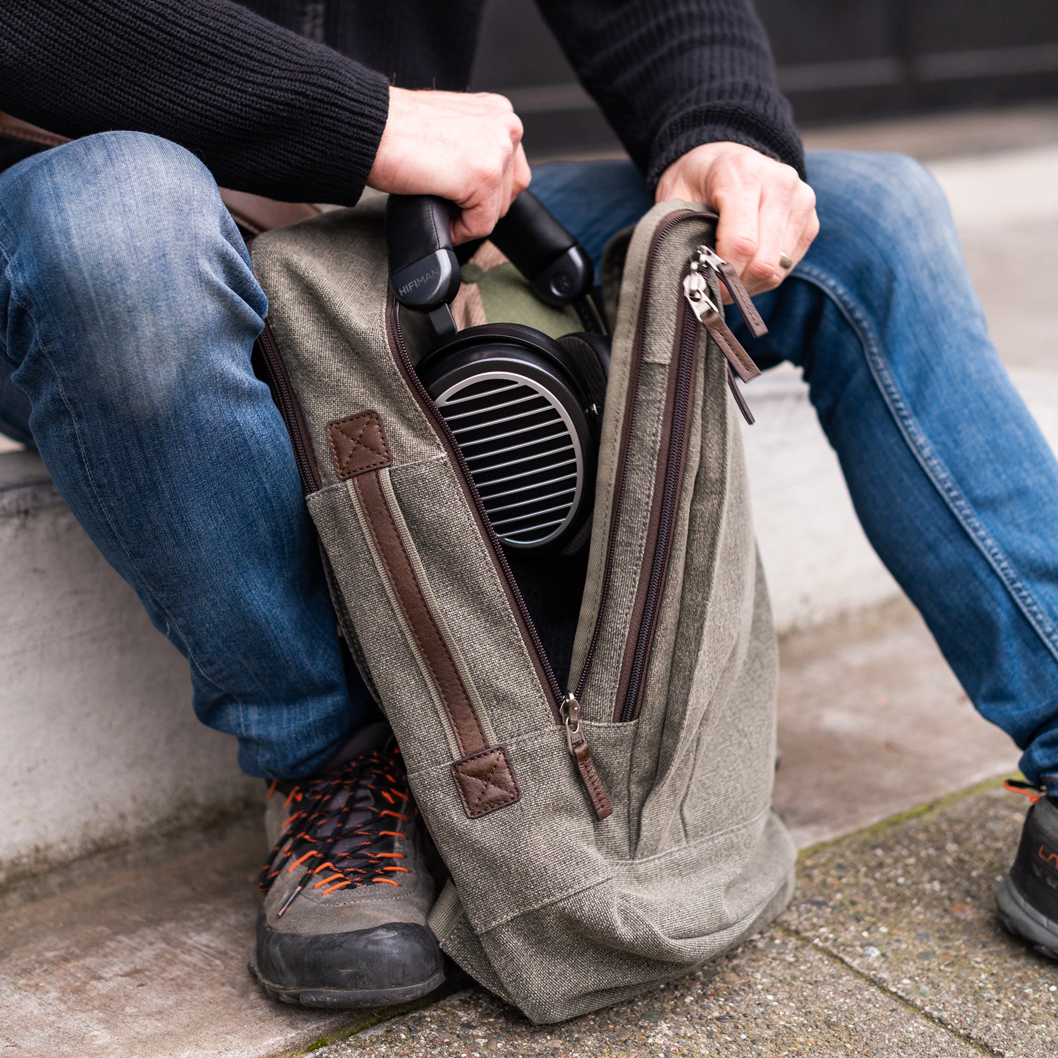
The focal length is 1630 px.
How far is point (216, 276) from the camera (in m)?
0.82
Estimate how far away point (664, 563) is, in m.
0.85
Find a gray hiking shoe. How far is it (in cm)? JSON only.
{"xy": [347, 890], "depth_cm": 86.9}
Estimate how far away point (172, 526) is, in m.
0.84
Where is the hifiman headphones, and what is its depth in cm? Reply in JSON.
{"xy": [510, 369], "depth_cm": 83.9}
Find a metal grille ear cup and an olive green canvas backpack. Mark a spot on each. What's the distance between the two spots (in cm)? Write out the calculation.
Metal grille ear cup: at (518, 430), depth ≈ 84.9 cm
Olive green canvas backpack: at (456, 644), depth ≈ 83.7 cm
Offset across the image ≈ 11.6 cm
Depth offset = 84.9 - 83.7 = 1.2 cm
Total distance = √(offset across the image² + depth offset²) = √(11.6² + 1.2²) = 11.7 cm
